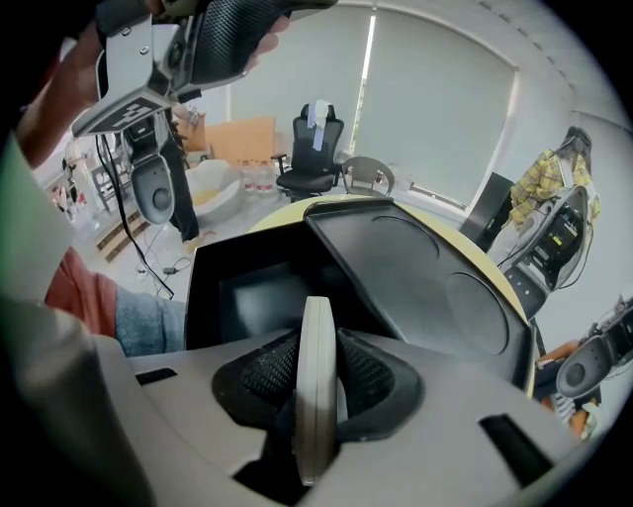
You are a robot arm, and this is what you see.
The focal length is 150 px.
In this image, which is closer: the spot at x=362, y=233 or the spot at x=444, y=214?
spot at x=362, y=233

Farther one, the spot at x=261, y=136 or the spot at x=429, y=272?
spot at x=261, y=136

How far do you reckon the spot at x=194, y=174 is from the spot at x=261, y=136? In m, please.
1.04

What is the distance between the camera and the spot at x=194, y=174? In m, please.
1.49

